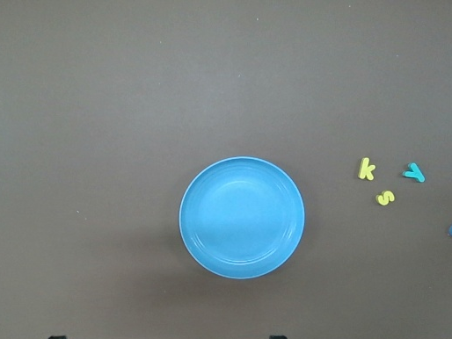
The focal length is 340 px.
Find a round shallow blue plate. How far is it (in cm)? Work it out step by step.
Position in the image: (242, 219)
Endpoints: (198, 261), (285, 174)
Size in the image = √((285 - 198)² + (261 - 174)²) = 123 px
Real size ≈ 19.6 cm
Distance = focal length · real size / size in the image = 340 · 19.6 / 123 = 54.2 cm
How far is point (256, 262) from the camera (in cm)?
55.9
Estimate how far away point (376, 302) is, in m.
0.577
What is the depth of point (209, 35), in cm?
51.6
